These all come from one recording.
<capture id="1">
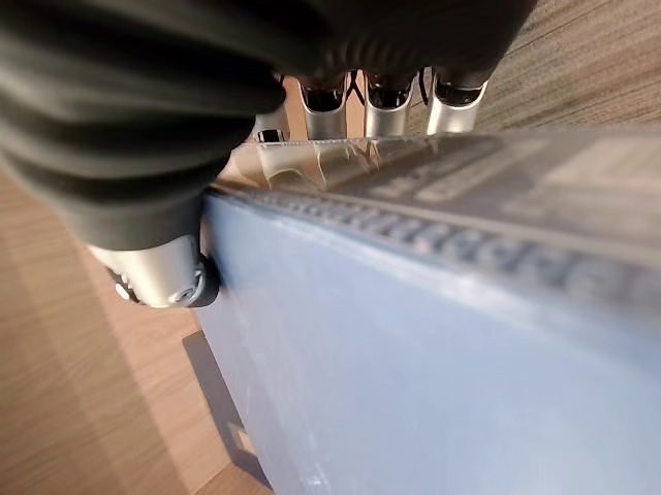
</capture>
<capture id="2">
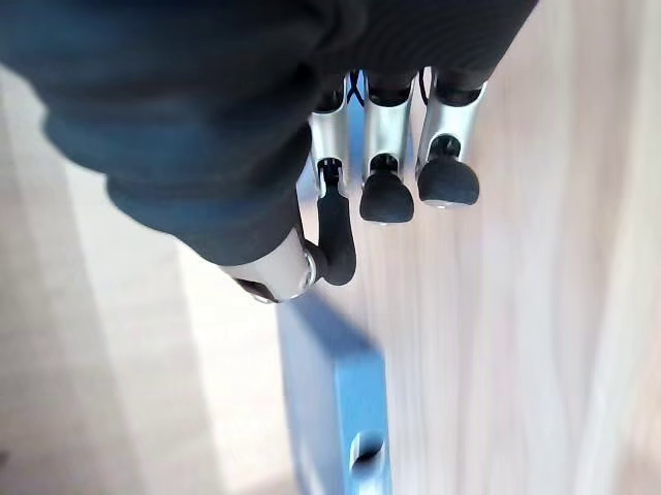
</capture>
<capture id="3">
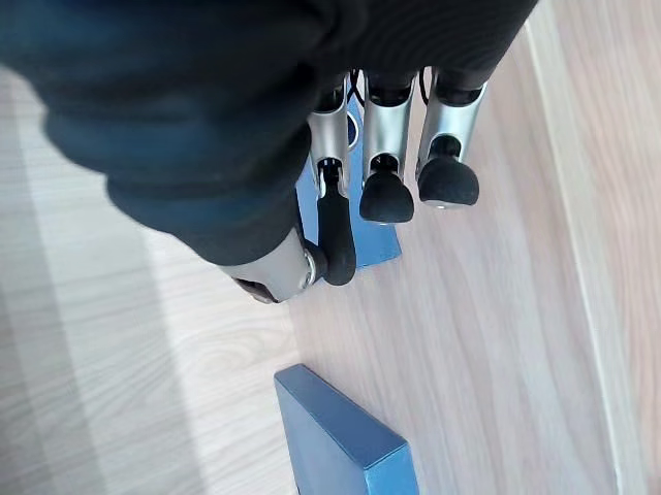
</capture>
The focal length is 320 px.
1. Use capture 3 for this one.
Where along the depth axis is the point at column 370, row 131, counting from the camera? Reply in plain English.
I'd say 127 mm.
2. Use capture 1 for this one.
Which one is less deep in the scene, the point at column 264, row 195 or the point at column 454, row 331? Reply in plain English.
It's the point at column 454, row 331.
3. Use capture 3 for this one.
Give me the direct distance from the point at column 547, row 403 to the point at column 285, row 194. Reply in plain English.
~148 mm
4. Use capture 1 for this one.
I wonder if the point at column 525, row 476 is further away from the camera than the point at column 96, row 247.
no
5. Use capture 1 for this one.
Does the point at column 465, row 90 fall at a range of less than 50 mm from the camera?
no
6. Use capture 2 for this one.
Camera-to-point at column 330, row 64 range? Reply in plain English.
Roughly 63 mm from the viewpoint.
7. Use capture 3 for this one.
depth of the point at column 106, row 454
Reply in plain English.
The depth is 350 mm.
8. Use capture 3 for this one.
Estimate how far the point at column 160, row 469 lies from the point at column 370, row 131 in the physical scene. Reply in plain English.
It's about 423 mm.
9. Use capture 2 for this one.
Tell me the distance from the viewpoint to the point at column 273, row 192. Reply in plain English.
Maybe 64 mm.
